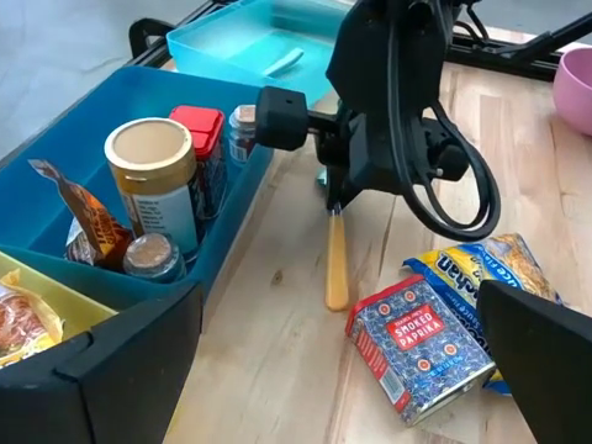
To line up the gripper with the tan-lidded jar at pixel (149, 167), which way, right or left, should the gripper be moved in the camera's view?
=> left
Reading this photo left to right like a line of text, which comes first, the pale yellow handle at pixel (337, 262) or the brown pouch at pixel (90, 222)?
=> the brown pouch
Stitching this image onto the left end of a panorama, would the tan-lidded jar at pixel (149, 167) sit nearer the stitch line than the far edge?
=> no
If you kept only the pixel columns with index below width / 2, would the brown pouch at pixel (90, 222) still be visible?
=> yes
